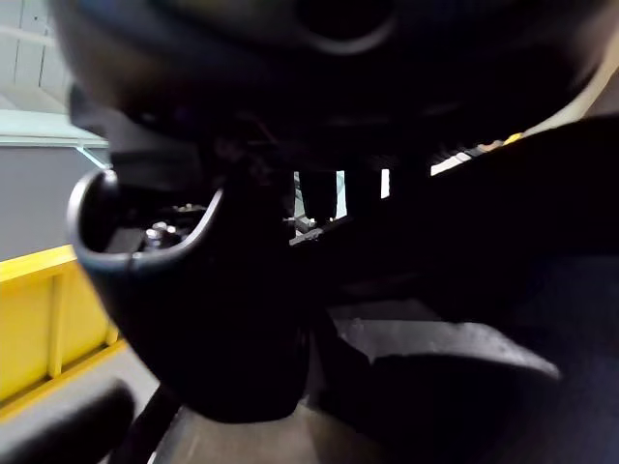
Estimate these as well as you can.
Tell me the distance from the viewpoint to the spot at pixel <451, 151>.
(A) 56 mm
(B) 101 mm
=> (A) 56 mm
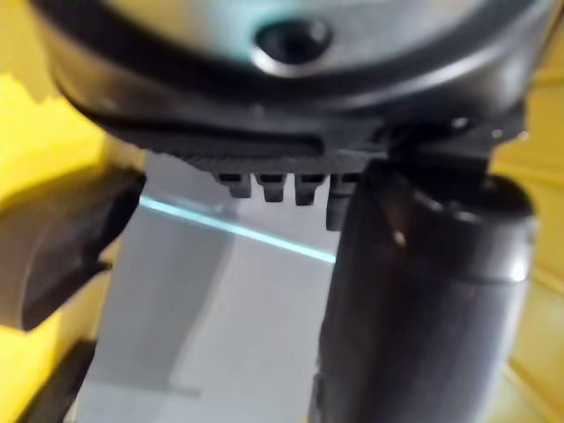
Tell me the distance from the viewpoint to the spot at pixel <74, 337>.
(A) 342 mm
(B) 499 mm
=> (B) 499 mm
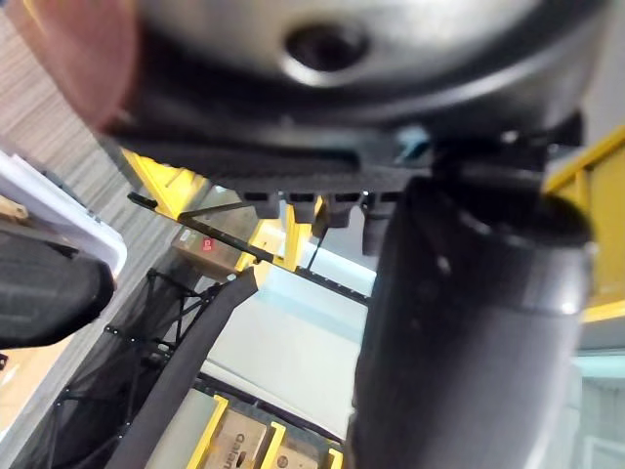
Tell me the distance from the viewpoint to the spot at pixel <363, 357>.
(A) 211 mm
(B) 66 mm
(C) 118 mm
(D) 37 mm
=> (B) 66 mm
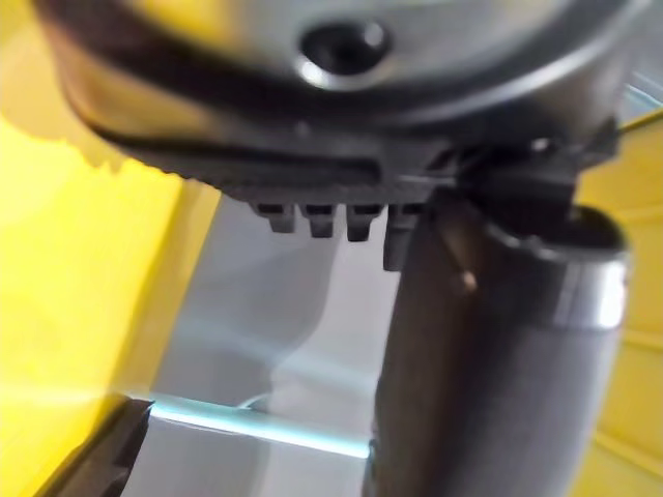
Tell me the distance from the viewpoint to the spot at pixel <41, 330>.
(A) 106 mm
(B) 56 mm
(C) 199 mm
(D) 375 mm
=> (A) 106 mm
